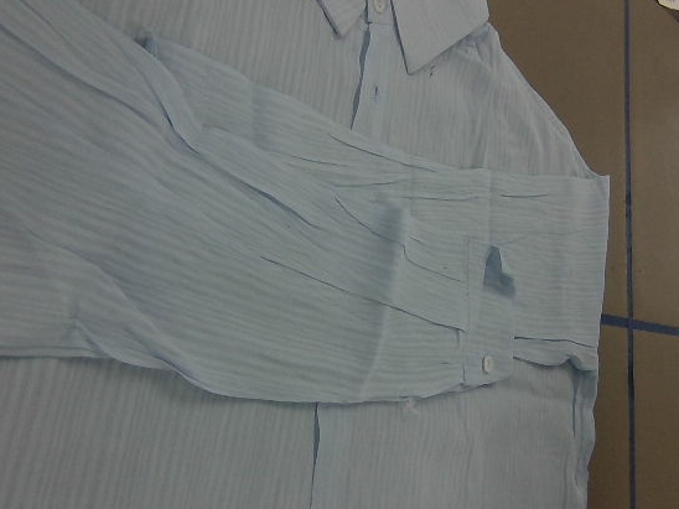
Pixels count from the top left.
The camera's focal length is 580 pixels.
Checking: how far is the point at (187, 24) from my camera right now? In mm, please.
Approx. 313 millimeters
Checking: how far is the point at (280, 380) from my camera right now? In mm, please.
Approx. 325 millimeters
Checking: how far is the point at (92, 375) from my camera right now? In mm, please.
Approx. 268 millimeters
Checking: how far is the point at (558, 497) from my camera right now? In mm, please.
Approx. 471 millimeters
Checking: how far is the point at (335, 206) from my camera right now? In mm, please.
Approx. 360 millimeters
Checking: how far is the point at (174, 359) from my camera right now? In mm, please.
Approx. 290 millimeters
